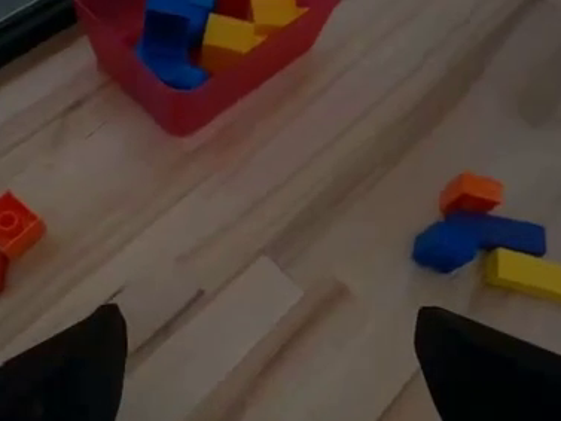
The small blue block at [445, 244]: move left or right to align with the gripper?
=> Left.
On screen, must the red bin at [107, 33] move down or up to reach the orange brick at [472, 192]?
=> Down.
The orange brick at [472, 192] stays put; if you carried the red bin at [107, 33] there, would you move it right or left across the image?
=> Right.
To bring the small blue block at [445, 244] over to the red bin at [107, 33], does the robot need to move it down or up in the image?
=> Up.
